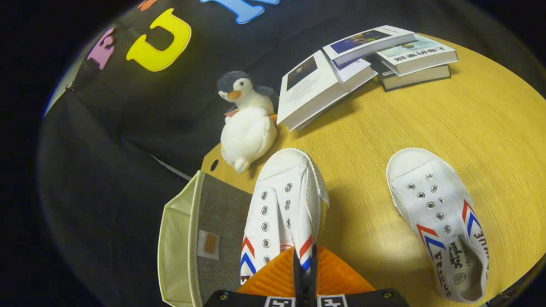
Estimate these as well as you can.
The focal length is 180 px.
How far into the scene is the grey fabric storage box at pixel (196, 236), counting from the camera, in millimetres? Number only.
195
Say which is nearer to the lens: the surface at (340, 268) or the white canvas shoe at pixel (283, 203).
surface at (340, 268)
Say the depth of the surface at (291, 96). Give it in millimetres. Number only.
427
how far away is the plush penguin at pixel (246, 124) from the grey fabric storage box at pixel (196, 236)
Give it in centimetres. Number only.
32.5
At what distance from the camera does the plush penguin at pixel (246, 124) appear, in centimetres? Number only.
45.2
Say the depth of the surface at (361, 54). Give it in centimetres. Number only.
34.0
